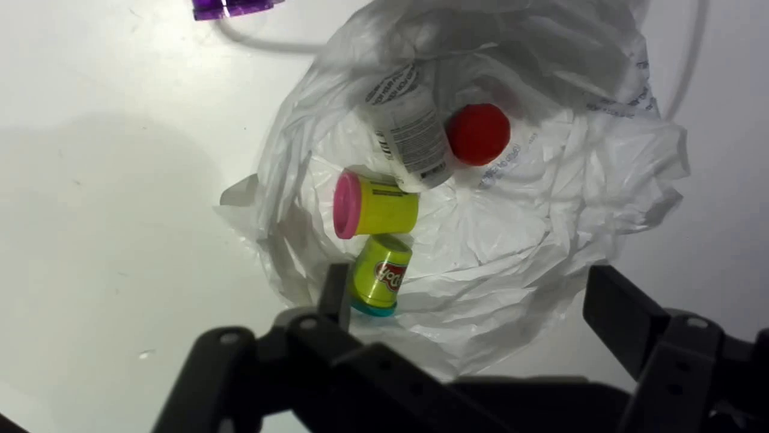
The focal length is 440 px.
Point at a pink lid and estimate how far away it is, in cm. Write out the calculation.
Location: (348, 184)
Edges: (345, 239), (348, 171)
Apparent span = sqrt((348 - 345)^2 + (239 - 171)^2) = 68 px
True span ≈ 4.8 cm
Depth = focal length * true span / apparent span = 440 * 4.8 / 68 = 31.1 cm
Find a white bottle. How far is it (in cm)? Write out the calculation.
Location: (401, 110)
Edges: (387, 77), (435, 186)
Apparent span = sqrt((435 - 387)^2 + (186 - 77)^2) = 119 px
True span ≈ 7.9 cm
Depth = focal length * true span / apparent span = 440 * 7.9 / 119 = 29.2 cm
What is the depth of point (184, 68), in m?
0.292
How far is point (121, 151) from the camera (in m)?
0.312
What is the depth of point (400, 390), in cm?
8.4
